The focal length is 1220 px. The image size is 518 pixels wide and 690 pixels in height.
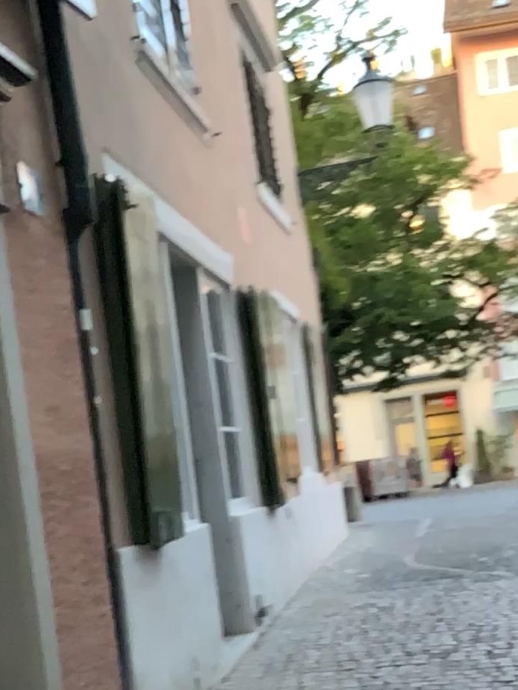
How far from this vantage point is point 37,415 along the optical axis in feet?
13.6

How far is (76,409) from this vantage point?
4465 mm

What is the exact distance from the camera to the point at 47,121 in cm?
464

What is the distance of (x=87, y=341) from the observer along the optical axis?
4692 mm

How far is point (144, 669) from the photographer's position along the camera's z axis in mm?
4826
